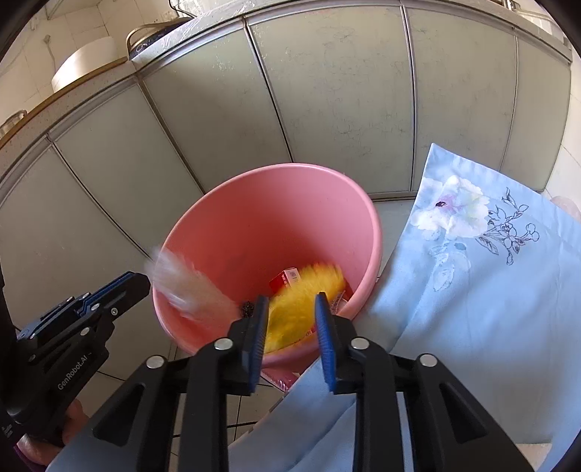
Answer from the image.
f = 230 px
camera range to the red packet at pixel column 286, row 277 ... 30.5 cm.
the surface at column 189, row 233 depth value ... 25.8 cm.
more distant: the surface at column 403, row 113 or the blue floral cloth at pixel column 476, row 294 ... The surface at column 403, row 113.
